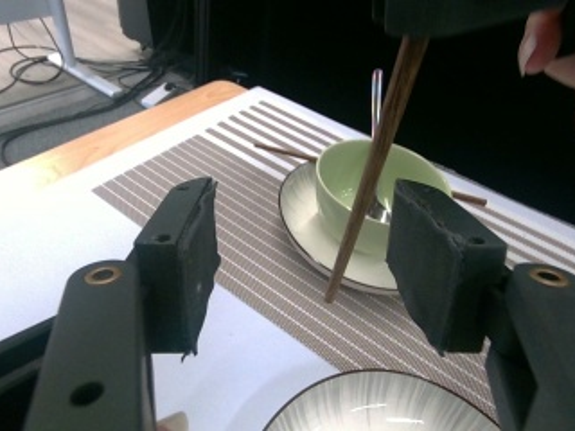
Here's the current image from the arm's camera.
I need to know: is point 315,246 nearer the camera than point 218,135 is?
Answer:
Yes
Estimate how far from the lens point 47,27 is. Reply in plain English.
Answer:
Point 47,27 appears at a camera distance of 212.1 centimetres.
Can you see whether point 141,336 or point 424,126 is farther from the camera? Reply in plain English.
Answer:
Measured from the camera, the farther of point 141,336 and point 424,126 is point 424,126.
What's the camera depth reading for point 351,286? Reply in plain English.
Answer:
Seen from the camera, point 351,286 lies at a depth of 31.9 centimetres.
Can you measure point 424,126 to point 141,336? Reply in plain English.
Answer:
Point 424,126 and point 141,336 sit about 136.9 centimetres from each other.
